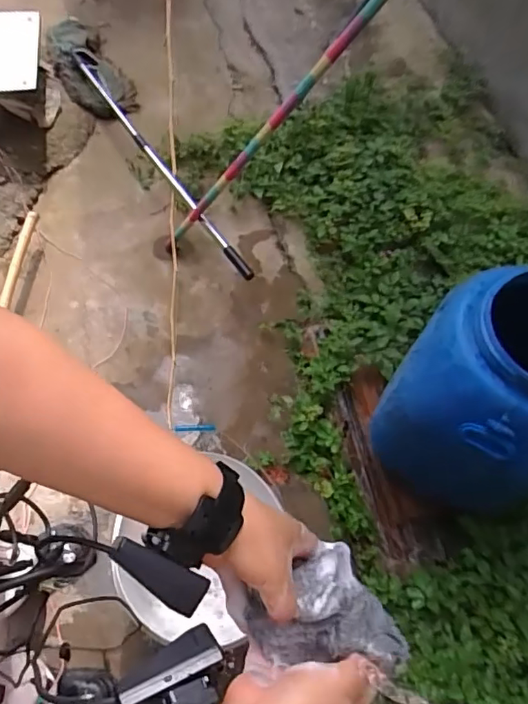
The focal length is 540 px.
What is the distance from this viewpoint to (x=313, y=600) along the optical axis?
1.273 ft

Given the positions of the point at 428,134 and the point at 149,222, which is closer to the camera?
the point at 149,222

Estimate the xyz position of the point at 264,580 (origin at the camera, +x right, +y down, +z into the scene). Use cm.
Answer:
(-0.1, 15.8, 36.8)

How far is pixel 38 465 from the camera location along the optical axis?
31.4 cm

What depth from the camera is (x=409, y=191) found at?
67.86 inches

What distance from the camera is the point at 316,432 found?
1.36 m

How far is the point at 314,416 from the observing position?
4.457ft

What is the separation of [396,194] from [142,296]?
805 millimetres

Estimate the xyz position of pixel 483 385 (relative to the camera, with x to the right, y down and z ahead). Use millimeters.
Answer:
(357, 60, 962)

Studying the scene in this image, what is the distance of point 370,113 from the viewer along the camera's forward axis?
5.976 ft

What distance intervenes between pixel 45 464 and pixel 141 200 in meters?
1.54

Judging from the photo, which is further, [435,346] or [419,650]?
[419,650]

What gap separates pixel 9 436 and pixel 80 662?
3.093 ft

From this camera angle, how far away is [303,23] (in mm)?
2118

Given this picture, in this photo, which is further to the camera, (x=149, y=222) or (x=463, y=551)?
(x=149, y=222)

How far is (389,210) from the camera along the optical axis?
1.69 m

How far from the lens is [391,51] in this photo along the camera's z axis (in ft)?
7.02

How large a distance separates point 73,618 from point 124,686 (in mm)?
966

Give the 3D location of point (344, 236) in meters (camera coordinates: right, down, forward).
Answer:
(0.227, -0.336, 1.693)

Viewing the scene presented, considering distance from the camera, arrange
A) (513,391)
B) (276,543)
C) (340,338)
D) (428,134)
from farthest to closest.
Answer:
(428,134) → (340,338) → (513,391) → (276,543)

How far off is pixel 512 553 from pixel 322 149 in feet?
4.16

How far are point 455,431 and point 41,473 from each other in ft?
2.72

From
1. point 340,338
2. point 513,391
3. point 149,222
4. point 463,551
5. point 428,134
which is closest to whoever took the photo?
point 513,391
